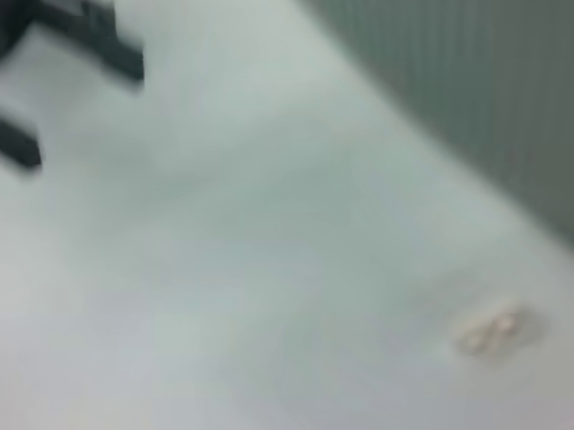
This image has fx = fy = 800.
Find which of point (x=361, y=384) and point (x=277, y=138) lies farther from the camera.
Point (x=277, y=138)
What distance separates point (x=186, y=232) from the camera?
41.6 cm
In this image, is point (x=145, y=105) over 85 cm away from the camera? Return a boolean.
False
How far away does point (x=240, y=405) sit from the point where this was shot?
36.4 cm
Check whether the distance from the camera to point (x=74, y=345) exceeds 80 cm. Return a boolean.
False
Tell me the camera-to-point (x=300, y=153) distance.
43.1 cm
